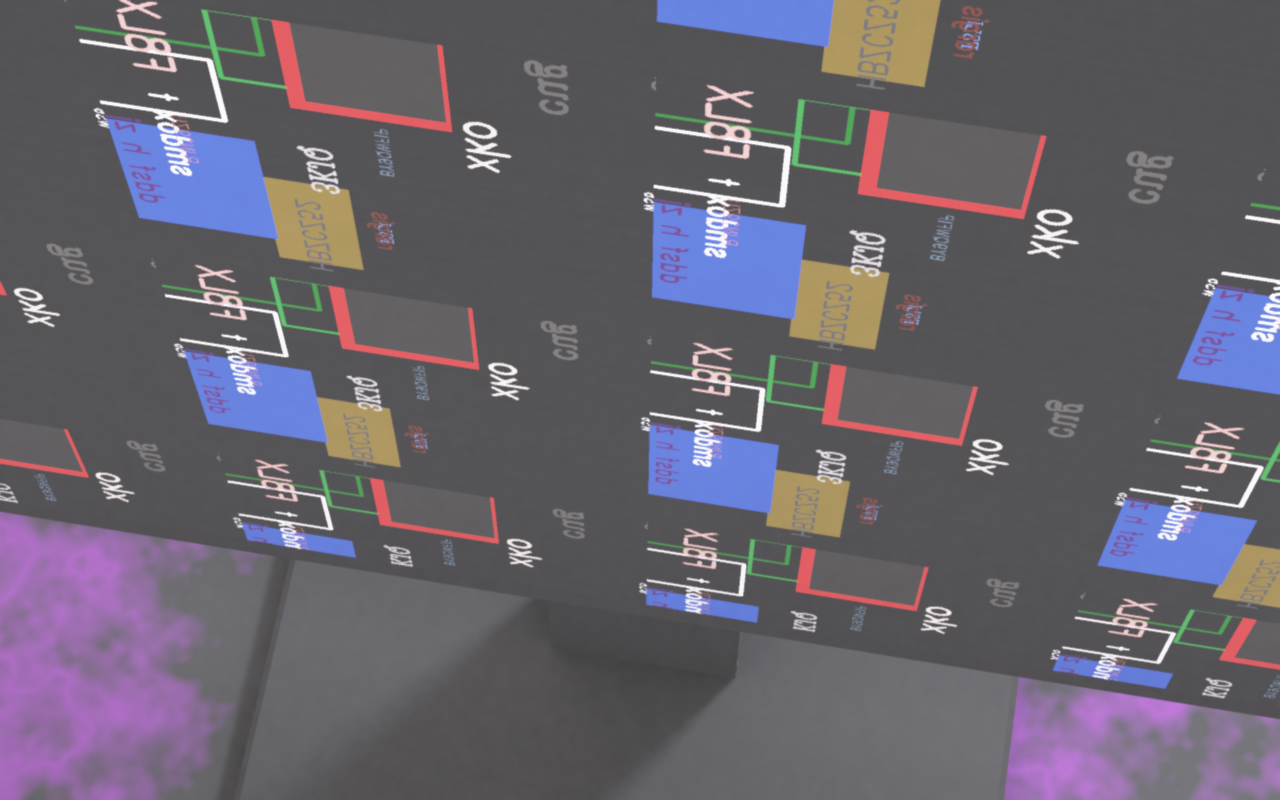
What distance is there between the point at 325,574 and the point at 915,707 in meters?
0.180

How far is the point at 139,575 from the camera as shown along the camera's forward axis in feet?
2.855

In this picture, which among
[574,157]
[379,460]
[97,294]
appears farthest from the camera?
[379,460]

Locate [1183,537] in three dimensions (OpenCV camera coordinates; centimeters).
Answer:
(12.6, 3.2, 66.8)

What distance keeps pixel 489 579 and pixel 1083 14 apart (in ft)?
1.122

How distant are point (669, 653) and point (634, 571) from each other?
0.092 m

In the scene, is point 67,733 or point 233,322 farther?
point 67,733

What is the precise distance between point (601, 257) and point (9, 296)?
0.501 ft

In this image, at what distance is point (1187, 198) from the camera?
524 millimetres

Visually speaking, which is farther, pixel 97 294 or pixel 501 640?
pixel 501 640

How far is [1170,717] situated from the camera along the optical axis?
33.60 inches

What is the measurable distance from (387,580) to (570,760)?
78mm

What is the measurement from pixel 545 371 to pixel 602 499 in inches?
2.86

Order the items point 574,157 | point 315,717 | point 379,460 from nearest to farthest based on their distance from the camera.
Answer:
1. point 574,157
2. point 379,460
3. point 315,717

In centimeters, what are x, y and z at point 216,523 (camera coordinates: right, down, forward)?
(-11.3, 3.3, 77.1)

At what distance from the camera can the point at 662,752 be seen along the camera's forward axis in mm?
838

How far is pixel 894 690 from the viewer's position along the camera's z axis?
2.776 ft

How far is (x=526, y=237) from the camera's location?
1.916ft

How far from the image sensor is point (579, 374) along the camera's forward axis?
64.2 cm

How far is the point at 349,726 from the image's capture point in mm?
841

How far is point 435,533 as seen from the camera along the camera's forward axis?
2.460ft

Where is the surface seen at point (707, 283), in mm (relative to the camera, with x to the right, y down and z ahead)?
(14, -24, 589)

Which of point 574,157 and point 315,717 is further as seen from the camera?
point 315,717
